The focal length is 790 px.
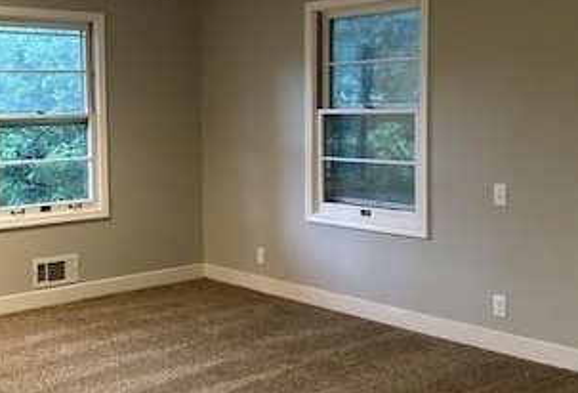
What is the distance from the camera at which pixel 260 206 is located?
6.22 meters

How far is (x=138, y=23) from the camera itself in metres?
6.06

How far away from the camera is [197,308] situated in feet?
18.8

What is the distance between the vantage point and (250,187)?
627 centimetres

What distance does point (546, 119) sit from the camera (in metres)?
4.52

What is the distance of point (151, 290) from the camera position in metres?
6.19

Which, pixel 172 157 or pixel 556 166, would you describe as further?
pixel 172 157

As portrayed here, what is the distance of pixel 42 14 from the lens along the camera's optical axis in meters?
5.44

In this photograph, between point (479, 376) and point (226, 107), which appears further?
point (226, 107)

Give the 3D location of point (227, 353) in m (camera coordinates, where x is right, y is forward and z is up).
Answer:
(-0.37, 4.73, -0.91)

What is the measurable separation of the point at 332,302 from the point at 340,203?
0.69 meters

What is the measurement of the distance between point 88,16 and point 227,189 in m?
1.79

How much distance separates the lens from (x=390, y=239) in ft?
17.6

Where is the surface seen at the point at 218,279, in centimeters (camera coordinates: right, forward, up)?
(-59, 658, -67)

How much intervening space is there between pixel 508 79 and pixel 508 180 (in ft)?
1.88

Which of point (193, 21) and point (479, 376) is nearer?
point (479, 376)

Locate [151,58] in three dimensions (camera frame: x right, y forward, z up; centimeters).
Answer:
(-109, 618, 110)

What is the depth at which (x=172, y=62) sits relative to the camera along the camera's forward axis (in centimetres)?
633

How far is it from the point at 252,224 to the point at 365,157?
1.20 m

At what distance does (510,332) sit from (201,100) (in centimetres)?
304

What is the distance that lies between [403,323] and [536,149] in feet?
4.71
